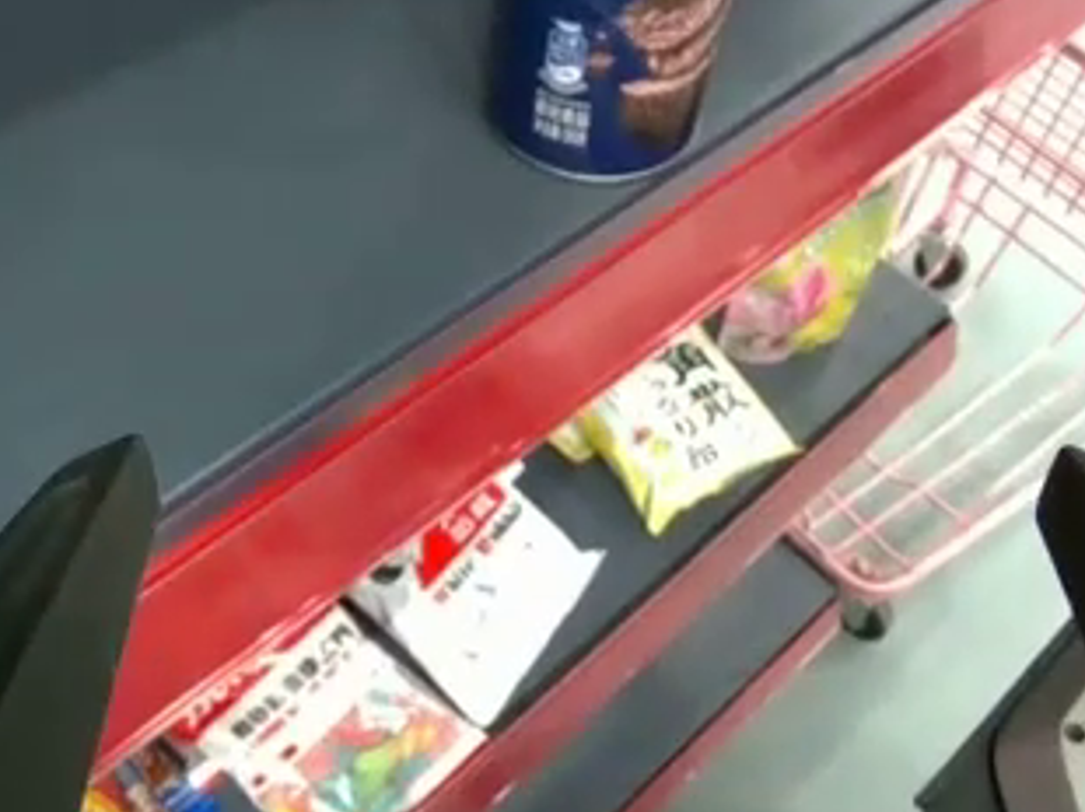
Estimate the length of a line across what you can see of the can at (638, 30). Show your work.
True size ~ 5.9 cm
Edge pixels: (496, 21), (716, 36)
Size in the image = sqrt((716 - 496)**2 + (36 - 21)**2) = 221 px
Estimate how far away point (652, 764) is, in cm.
112.2
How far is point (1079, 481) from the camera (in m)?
0.119
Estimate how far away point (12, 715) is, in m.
0.089
